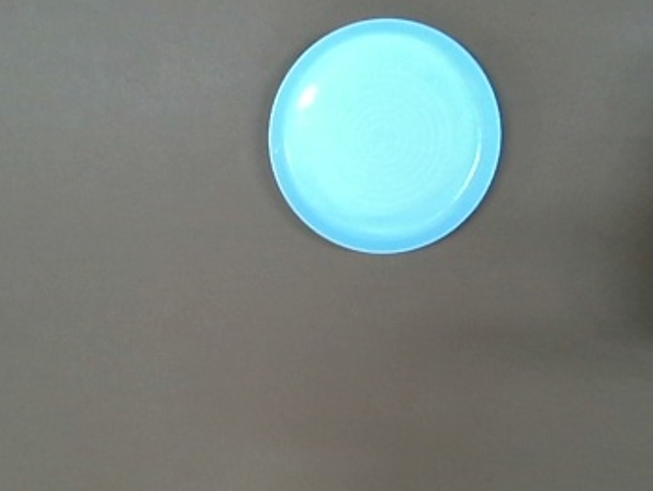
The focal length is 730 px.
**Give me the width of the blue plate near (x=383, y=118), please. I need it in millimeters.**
Measured across, the blue plate near (x=383, y=118) comes to 186mm.

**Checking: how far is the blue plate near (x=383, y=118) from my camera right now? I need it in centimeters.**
From the lens, the blue plate near (x=383, y=118) is about 58.9cm away.

